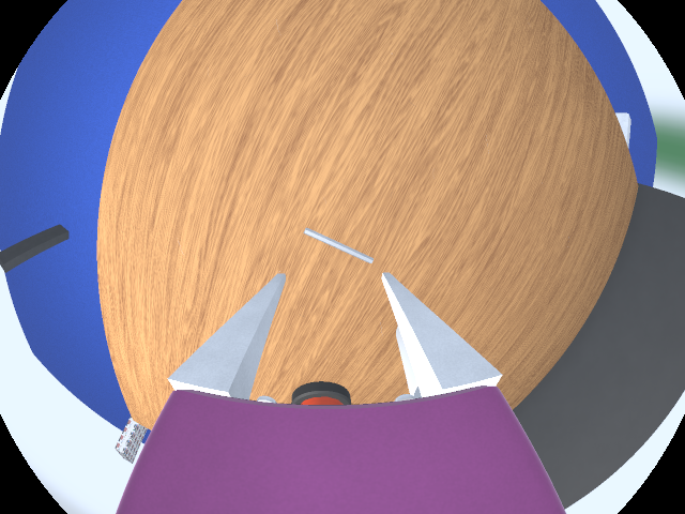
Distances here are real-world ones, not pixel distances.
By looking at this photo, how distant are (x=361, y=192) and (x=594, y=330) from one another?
0.698m

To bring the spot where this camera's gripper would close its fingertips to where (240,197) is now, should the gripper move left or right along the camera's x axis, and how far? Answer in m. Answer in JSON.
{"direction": "left", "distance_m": 0.091}

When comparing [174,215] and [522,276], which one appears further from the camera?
[522,276]

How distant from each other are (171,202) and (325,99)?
18.4 cm

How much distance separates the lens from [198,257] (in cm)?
21.8

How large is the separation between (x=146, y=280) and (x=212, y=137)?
19.1cm

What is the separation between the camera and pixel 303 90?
17.3cm

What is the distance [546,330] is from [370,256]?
42.9cm

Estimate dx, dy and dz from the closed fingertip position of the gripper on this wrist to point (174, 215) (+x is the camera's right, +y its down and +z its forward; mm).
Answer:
(-169, -55, 51)

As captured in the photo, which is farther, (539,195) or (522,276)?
(522,276)

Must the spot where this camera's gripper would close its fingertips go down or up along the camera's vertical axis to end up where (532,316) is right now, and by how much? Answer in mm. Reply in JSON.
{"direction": "down", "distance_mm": 93}

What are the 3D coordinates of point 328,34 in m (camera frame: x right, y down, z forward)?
(-0.014, -0.212, 0.152)

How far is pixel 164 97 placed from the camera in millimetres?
152

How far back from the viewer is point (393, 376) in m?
0.309

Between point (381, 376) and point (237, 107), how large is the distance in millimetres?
372

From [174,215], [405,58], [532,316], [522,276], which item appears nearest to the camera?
[405,58]

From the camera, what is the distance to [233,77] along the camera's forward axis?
0.159 m

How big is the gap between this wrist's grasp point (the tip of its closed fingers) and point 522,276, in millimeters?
298

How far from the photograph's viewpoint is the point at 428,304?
26.7 cm

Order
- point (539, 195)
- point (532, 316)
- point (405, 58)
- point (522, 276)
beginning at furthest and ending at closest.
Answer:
point (532, 316) > point (522, 276) > point (539, 195) > point (405, 58)

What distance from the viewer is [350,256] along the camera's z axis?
23.4 cm

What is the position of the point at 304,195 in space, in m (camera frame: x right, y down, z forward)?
(-0.035, -0.057, 0.209)

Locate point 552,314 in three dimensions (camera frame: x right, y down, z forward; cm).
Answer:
(41.5, 11.3, 32.0)

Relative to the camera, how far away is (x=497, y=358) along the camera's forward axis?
0.333 m

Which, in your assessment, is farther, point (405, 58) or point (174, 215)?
point (174, 215)

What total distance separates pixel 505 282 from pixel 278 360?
32.6 cm

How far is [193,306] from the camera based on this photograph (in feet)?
0.780
